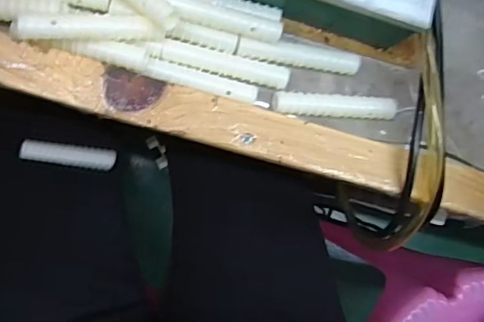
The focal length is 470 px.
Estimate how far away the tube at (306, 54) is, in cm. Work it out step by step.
Edges: (237, 46), (360, 65)
Physical size: about 7.9 cm
Size in pixels = sqrt((360 - 237)^2 + (65 - 46)^2) = 124 px
Depth = focal length * physical size / size in pixels = 470 * 7.9 / 124 = 29.9 cm
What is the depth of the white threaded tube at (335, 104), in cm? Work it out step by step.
Edges: (272, 103), (397, 110)
Physical size: about 8.1 cm
Size in pixels = sqrt((397 - 272)^2 + (110 - 103)^2) = 125 px
Depth = focal length * physical size / size in pixels = 470 * 8.1 / 125 = 30.5 cm
